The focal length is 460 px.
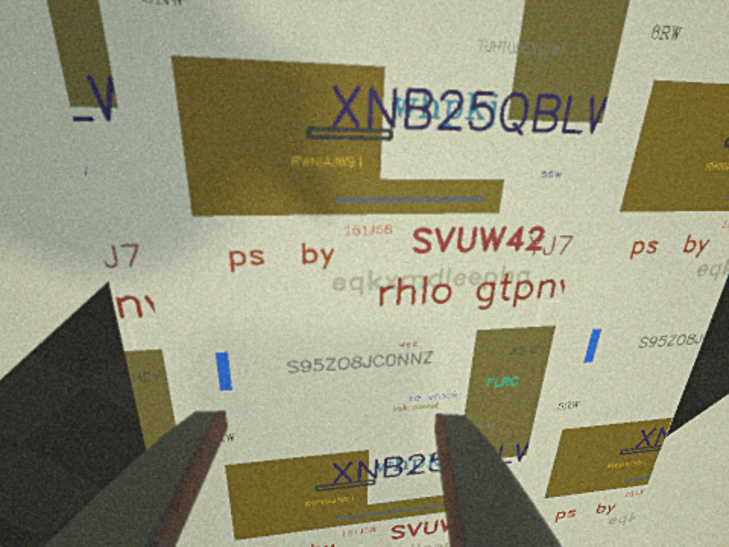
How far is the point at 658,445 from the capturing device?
20.0cm

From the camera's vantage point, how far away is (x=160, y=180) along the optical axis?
0.125m

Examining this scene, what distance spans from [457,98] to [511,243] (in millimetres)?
49

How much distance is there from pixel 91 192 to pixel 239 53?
0.172 ft

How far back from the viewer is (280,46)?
11.6cm

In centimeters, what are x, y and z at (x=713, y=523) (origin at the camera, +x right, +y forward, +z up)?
(18.3, 23.3, -13.1)

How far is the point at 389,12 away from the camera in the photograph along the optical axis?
0.116 metres

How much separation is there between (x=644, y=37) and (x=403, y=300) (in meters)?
0.103

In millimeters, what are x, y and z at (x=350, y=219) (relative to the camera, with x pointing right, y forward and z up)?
(-4, 137, 16)

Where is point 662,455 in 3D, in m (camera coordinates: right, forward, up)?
(0.136, 0.204, -0.083)

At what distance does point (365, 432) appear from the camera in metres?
0.172

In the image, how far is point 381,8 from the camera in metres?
0.115

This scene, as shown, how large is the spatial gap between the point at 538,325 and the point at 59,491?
0.175 meters

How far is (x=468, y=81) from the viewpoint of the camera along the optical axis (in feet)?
0.410

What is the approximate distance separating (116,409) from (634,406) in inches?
7.70

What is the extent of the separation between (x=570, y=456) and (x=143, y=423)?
168 millimetres

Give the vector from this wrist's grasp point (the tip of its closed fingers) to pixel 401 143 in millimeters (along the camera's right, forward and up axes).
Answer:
(17, 34, 67)

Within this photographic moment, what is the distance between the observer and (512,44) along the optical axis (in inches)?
4.82

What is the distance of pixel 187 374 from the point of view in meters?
0.151
